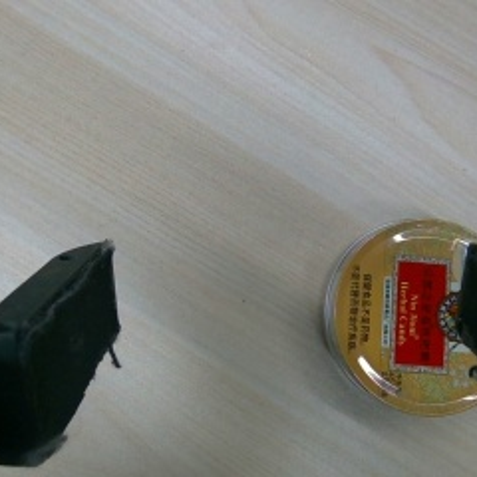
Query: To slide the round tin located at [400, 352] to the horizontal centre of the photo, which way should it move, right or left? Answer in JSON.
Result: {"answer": "left"}
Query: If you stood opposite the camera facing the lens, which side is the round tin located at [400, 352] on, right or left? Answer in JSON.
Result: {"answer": "left"}
